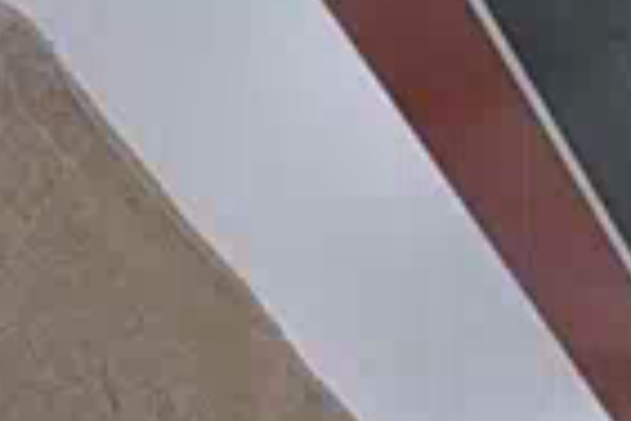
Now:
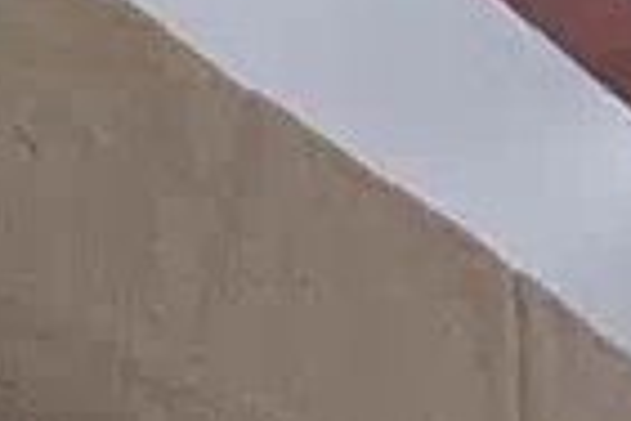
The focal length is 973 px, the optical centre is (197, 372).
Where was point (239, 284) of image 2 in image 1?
out of view
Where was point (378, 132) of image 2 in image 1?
out of view
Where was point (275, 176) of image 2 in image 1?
out of view
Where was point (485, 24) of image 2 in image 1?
[537, 359]
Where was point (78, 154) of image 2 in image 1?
[153, 415]
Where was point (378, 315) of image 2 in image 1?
out of view
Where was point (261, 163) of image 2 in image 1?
out of view
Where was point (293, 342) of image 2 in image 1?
out of view
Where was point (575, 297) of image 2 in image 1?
out of view
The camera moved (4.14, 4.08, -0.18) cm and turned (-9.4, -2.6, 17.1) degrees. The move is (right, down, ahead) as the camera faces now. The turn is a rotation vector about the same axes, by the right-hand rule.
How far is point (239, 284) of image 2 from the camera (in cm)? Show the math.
Same point in image 1: out of view, so can't triangulate
Depth by eye ~ 39.5 cm
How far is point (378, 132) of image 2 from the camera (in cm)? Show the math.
Same point in image 1: out of view, so can't triangulate
Depth by eye ~ 49.6 cm
